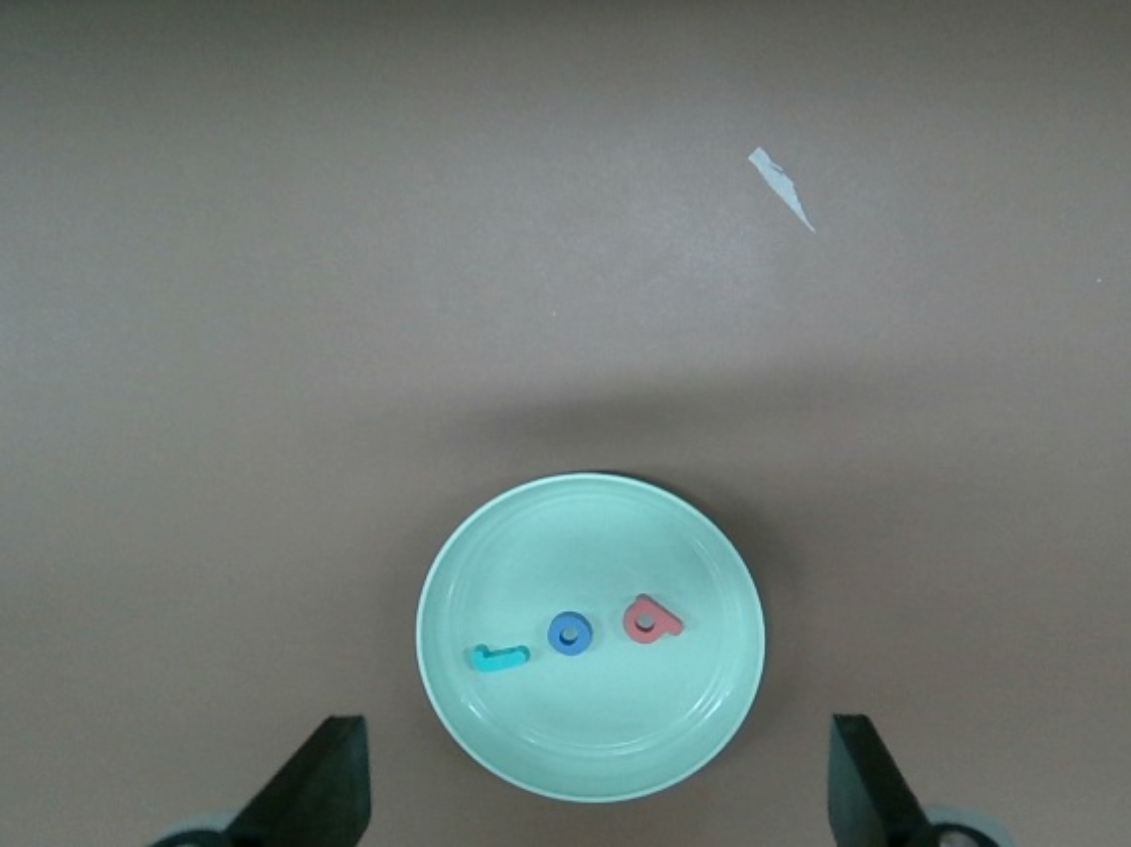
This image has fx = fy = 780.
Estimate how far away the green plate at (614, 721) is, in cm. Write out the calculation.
Actual size ~ 19.8 cm
Opposite edges: (417, 637), (763, 637)
Apparent size = 763 - 417 = 346 px
Distance = focal length * actual size / apparent size = 780 * 19.8 / 346 = 44.6 cm
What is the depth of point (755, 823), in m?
0.488
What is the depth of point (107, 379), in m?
0.452
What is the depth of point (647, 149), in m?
0.427
